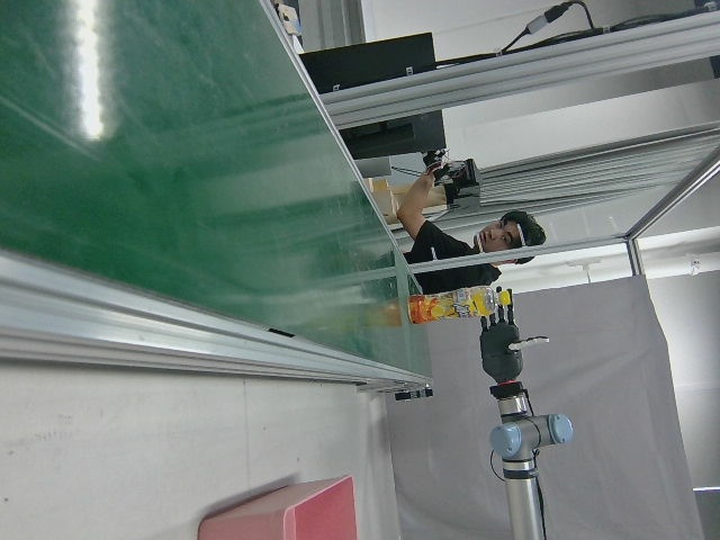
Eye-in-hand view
Please verify whether the lens is less than 20 cm from the spot at pixel (14, 63). Yes or no?
yes
Please verify whether the lens is less than 20 cm from the spot at pixel (264, 129). Yes or no?
no
Please verify whether the lens is less than 90 cm from the spot at pixel (12, 518). Yes or no?
yes
Please verify whether the lens is less than 20 cm from the spot at pixel (270, 177). Yes or no?
no
Please verify whether the lens is less than 6 cm from the spot at pixel (32, 322). Yes or no?
no
Please verify whether the lens is less than 50 cm from the spot at pixel (548, 79). Yes or no?
no
How far apart, point to point, are the spot at pixel (230, 410) and the spot at pixel (264, 129)?
The distance from the spot at pixel (230, 410) to the spot at pixel (264, 129) is 45.4 cm.
